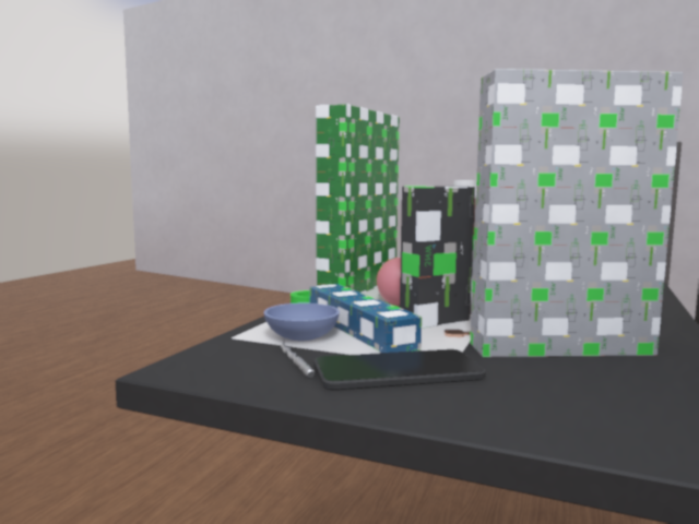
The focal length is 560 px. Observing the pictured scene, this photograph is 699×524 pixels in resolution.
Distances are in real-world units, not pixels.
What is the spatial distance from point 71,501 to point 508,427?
1.649 meters

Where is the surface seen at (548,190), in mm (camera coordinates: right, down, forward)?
(199, -71, 562)

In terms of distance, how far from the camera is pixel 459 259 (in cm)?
71.0

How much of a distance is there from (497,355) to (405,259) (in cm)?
17.5

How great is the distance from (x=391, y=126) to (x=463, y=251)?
0.329 m

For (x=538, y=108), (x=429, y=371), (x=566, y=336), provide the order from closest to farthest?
(x=429, y=371)
(x=538, y=108)
(x=566, y=336)

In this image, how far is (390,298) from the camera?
79.1 centimetres

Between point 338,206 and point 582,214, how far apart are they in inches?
14.59

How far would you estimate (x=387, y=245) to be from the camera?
3.187 ft

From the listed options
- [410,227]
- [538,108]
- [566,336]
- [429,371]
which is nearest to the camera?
[429,371]

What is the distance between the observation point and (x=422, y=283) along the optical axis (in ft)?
2.247

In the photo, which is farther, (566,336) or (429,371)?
(566,336)

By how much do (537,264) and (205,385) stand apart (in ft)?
1.131

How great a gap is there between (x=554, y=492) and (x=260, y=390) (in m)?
0.247

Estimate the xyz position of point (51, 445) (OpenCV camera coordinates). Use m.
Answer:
(-1.051, 0.650, 1.989)

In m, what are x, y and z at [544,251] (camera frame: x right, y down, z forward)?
(0.198, -0.011, 0.571)

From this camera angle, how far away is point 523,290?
0.576 meters

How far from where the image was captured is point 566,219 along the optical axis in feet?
1.863

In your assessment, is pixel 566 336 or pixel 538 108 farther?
pixel 566 336

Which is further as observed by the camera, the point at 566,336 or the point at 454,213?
the point at 454,213

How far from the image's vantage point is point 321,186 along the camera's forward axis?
2.775 ft

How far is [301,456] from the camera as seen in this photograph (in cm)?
192.5

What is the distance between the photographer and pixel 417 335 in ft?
1.976
